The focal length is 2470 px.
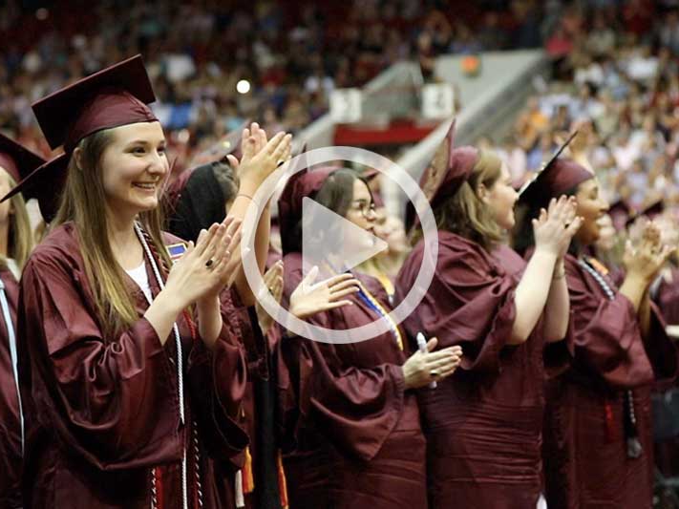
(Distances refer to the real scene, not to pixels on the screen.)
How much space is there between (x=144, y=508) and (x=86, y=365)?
0.48 metres

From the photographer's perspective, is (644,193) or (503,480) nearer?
(503,480)

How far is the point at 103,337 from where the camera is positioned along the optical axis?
643 centimetres

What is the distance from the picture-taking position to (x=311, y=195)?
9531mm

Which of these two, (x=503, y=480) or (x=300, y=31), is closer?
(x=503, y=480)

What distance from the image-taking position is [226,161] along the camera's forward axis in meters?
9.24

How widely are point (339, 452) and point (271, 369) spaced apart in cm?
40

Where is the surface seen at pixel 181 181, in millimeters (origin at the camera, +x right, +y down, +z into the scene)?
(-583, -269, 9157)

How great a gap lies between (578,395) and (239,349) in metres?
4.42

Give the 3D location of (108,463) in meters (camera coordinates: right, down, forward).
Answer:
(-0.58, 0.52, 6.19)

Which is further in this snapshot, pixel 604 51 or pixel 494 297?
pixel 604 51

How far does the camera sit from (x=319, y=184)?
9.51 meters

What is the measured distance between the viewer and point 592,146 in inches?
1145

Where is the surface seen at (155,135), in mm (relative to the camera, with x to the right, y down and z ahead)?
(-508, -329, 6817)

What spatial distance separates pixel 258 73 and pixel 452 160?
105 ft

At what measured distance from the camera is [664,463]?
52.5 ft

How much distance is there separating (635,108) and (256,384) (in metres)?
22.7

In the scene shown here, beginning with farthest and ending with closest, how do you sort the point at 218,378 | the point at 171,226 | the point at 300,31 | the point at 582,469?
1. the point at 300,31
2. the point at 582,469
3. the point at 171,226
4. the point at 218,378

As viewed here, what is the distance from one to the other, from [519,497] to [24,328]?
3463 millimetres

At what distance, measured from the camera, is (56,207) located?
7.35m

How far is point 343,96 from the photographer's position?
36281 millimetres

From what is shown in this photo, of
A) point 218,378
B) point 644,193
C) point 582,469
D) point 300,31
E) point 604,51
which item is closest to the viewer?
point 218,378

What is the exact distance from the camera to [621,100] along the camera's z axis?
32.7m
